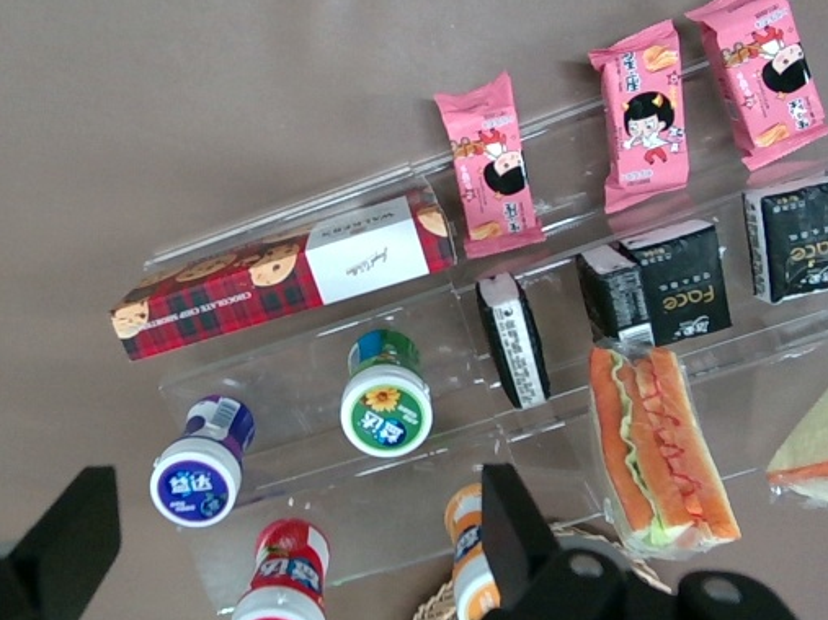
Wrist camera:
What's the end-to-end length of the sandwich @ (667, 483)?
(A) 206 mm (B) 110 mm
B
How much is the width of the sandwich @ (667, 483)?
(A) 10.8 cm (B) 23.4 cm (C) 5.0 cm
C
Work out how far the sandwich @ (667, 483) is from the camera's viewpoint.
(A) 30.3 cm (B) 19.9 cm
A
